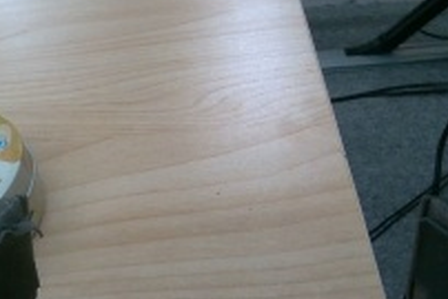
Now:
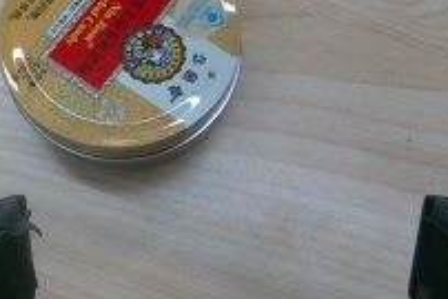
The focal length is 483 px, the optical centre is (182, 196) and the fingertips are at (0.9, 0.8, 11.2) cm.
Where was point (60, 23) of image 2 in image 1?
out of view
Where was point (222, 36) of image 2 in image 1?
[6, 153]
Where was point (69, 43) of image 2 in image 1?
out of view
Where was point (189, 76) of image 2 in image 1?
out of view
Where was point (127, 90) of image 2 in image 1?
out of view
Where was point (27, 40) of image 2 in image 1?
out of view
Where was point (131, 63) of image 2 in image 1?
out of view
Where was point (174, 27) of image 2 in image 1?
out of view
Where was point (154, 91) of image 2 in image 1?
out of view
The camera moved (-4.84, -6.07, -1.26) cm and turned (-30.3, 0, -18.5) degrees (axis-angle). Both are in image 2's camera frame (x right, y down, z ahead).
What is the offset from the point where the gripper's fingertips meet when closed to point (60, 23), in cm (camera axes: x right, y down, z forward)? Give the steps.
Match in image 1: out of view, so can't triangulate
Depth ≈ 13.6 cm
Right of the camera = (x - centre x) × depth / focal length = (60 - 182) × 13.6 / 483 = -3.4 cm
Down from the camera = (y - centre y) × depth / focal length = (23 - 196) × 13.6 / 483 = -4.9 cm
Offset = (right, down, depth) - fingertips = (-3.4, -4.9, 13.6) - (0.9, 0.8, 11.2) = (-4.3, -5.7, 2.4) cm
Would closing now pinch that exact spot? no
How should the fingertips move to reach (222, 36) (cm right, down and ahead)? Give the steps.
Match in image 1: (6, 153)
Lens distortion: small
Corrected for the turn = (6, 153) rotated by (30.3, 0, 18.5) degrees = (38, -219)
Disparity in y = -219 - 36 = -255 px
Pixels from centre = -219 - 196 = -415 px
Depth = (focal length × move down - pixels from centre × move ahead) / disparity = (483 × (-6.07) - (-415) × (-1.26)) / (-255) = (-2931.81 - 522.9) / (-255) = -3454.71 / (-255) = 13.5 cm
Right of the camera = (x - centre x) × depth / focal length = (222 - 182) × 13.5 / 483 = 1.1 cm
Down from the camera = (y - centre y) × depth / focal length = (36 - 196) × 13.5 / 483 = -4.5 cm
Offset = (right, down, depth) - fingertips = (1.1, -4.5, 13.5) - (0.9, 0.8, 11.2) = (0.2, -5.3, 2.3) cm
Would closing now pinch that exact spot? no
